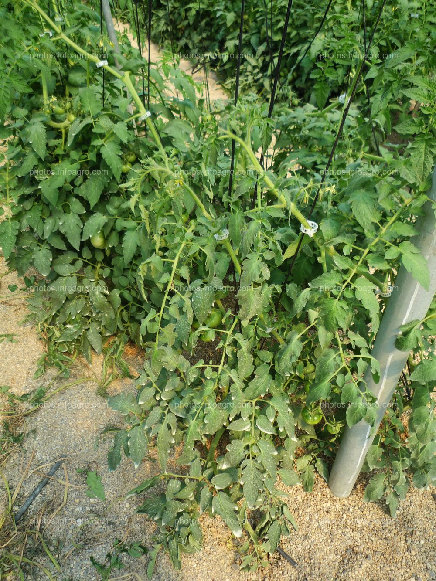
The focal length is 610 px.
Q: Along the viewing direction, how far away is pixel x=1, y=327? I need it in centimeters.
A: Approximately 160.6 centimeters.
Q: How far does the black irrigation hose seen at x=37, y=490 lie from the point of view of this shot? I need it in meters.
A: Roughly 1.329 meters from the viewpoint.
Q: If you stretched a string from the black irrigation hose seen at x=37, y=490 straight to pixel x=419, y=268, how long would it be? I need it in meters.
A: Close to 0.928 meters.
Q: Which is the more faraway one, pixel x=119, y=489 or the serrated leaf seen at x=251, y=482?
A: My answer is pixel x=119, y=489.
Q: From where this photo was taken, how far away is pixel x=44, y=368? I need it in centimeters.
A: 155.8 centimeters or so.
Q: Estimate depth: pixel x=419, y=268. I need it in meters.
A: 0.958 meters, roughly.
